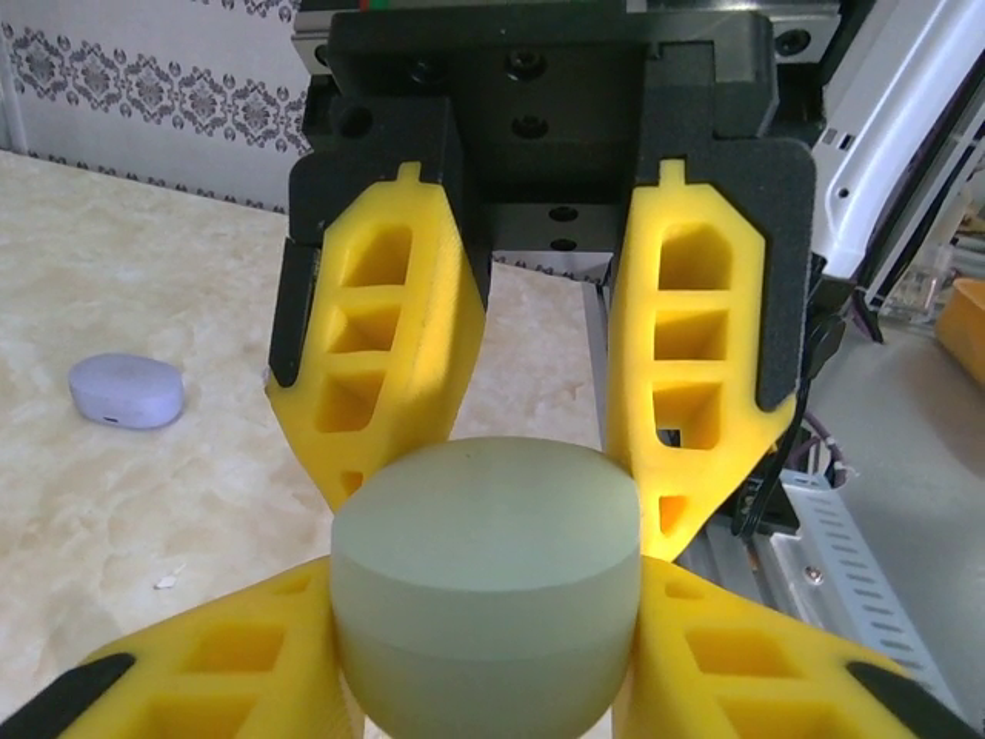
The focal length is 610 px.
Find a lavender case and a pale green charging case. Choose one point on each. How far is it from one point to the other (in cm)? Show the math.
Lavender case: at (128, 390), depth ~ 33.2 cm
Pale green charging case: at (485, 578), depth ~ 6.3 cm
Offset across the image ~ 19.6 cm
Depth offset = 33.2 - 6.3 = 26.9 cm
Total distance = sqrt(offset across the image**2 + depth offset**2) = sqrt(19.6**2 + 26.9**2) = 33.3 cm
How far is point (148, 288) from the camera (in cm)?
46.6
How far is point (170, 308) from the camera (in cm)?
45.0
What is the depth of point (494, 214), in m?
0.137
